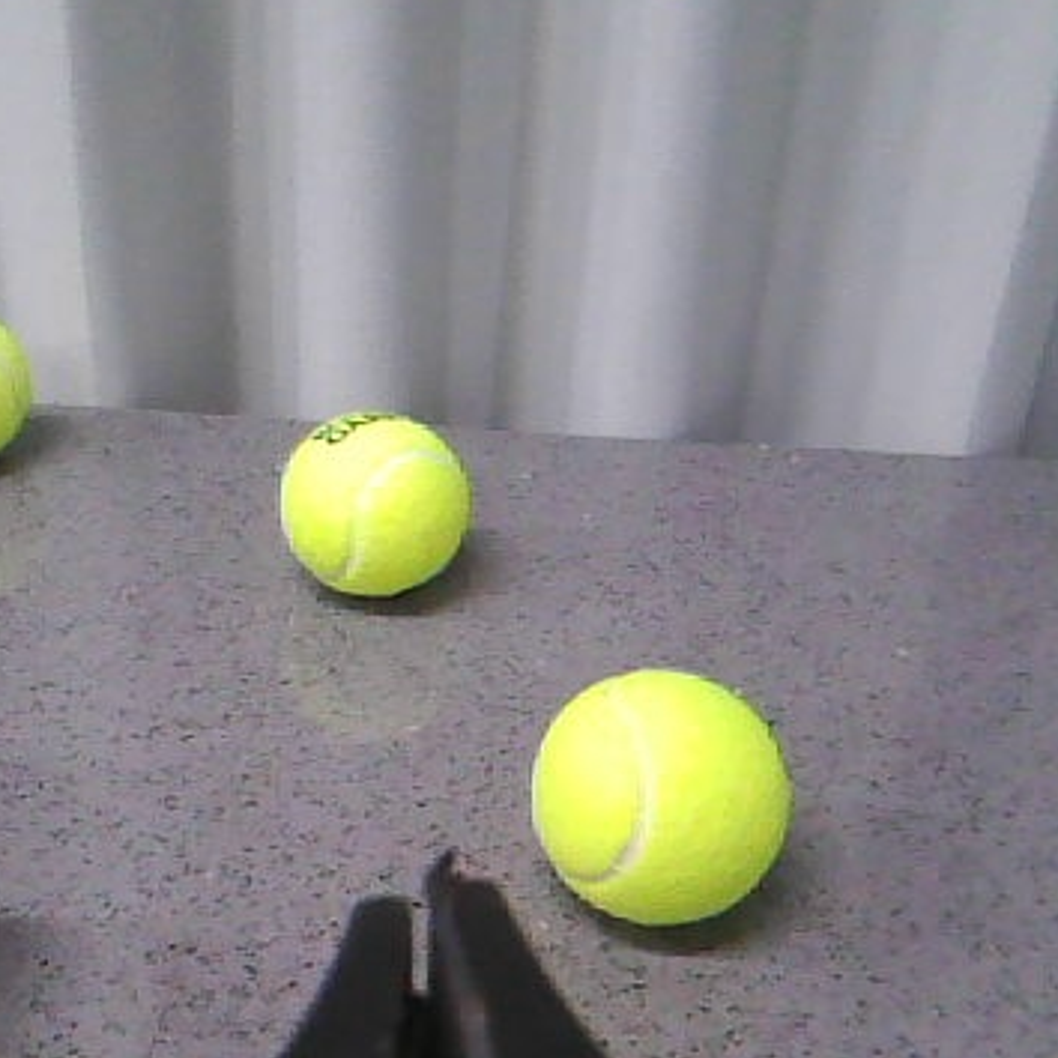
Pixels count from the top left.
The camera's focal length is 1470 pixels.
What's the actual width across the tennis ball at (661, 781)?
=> 6.6 cm
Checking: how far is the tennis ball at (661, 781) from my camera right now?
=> 36.6 cm
